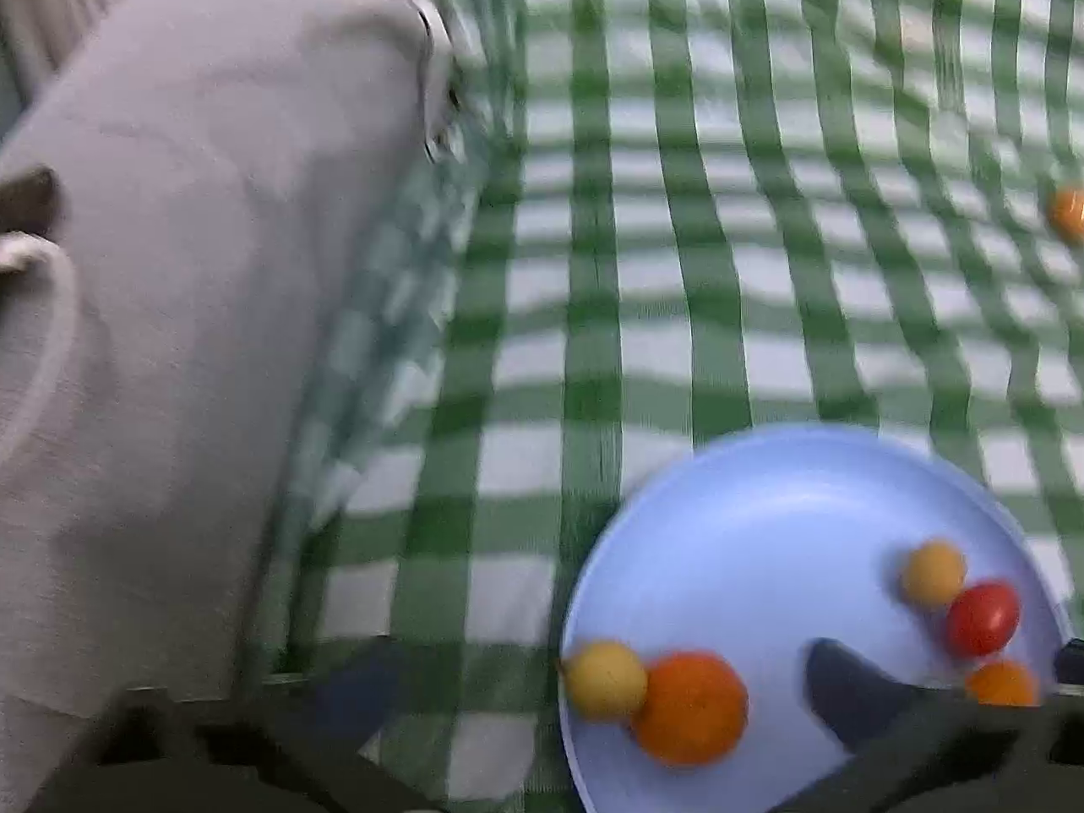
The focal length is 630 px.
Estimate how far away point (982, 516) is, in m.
0.23
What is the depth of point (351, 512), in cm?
24.1
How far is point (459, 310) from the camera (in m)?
0.31
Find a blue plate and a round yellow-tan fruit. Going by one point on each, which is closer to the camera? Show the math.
Blue plate: pixel (770, 542), depth ~ 23.7 cm
Round yellow-tan fruit: pixel (606, 676), depth ~ 17.9 cm
Depths: 17.9 < 23.7
Closer: round yellow-tan fruit
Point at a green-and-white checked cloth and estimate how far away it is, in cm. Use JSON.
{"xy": [779, 166], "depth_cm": 37.9}
